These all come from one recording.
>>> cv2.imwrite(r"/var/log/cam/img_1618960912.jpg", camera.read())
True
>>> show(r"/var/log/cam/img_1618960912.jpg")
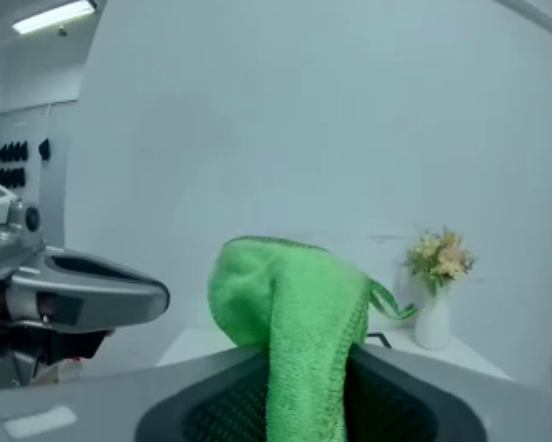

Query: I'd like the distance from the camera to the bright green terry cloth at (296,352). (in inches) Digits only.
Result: 3.4
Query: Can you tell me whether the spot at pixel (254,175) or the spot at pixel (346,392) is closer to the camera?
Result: spot at pixel (346,392)
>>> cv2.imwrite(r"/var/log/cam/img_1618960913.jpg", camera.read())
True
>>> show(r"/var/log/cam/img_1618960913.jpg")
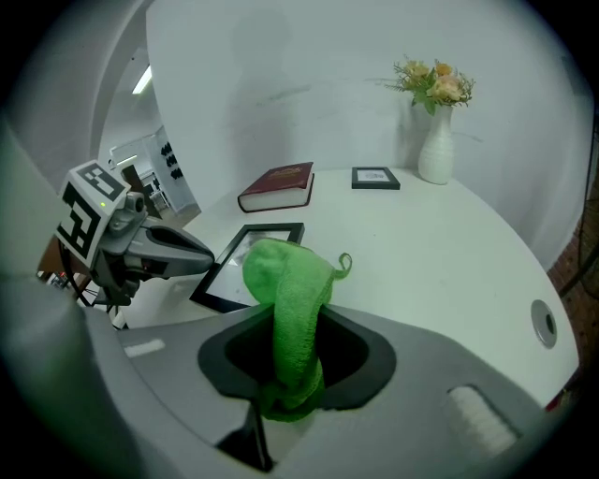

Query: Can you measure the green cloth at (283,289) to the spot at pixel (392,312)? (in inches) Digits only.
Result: 3.9
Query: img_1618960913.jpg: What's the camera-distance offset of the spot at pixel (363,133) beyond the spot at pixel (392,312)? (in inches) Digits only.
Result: 10.2
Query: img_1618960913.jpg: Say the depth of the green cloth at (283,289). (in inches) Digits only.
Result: 3.8
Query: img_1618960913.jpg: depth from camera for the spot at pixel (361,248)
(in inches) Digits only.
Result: 6.8
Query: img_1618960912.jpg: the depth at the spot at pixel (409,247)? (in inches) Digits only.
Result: 26.4
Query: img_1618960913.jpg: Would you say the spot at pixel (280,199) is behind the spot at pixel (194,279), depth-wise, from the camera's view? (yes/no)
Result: Yes
